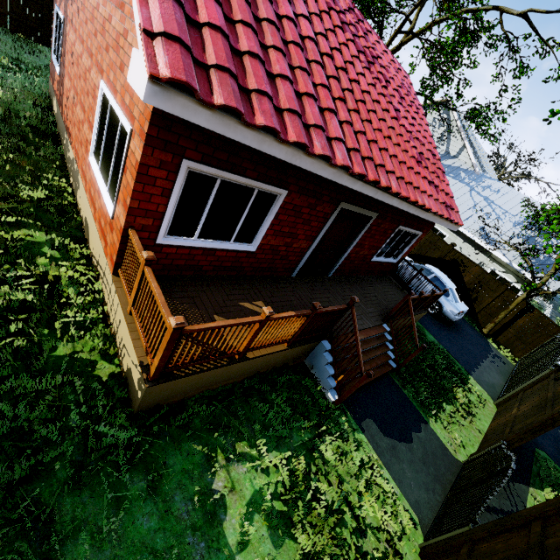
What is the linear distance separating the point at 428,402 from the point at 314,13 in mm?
9306

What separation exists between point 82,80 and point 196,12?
4308 mm

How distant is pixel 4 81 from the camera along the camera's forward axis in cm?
848

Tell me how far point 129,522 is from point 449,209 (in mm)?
10311

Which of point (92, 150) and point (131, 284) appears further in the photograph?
point (92, 150)

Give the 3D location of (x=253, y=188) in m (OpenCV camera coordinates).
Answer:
(-0.45, -1.54, 4.72)

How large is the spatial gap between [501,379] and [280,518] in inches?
464

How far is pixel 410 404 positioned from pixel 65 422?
703cm

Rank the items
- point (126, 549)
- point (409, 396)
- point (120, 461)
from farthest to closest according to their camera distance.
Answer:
1. point (409, 396)
2. point (120, 461)
3. point (126, 549)

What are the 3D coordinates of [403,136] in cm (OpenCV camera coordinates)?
(338, -393, 765)

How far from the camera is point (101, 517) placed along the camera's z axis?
289 cm

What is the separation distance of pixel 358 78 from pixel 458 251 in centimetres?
1290

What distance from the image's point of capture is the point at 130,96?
367 centimetres

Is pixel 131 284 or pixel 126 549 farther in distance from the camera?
pixel 131 284

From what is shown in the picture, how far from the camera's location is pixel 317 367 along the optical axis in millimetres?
5941

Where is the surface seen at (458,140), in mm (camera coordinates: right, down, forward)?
(12679, -9938, 19938)

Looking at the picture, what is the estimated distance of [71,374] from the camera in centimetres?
374

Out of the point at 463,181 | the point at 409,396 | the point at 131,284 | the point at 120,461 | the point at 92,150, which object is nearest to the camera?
the point at 120,461

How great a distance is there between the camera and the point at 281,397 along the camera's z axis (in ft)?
17.0

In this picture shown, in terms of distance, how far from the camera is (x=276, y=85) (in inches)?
150

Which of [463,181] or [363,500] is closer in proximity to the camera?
[363,500]

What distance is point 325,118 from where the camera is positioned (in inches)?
180

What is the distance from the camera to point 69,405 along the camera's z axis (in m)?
3.48
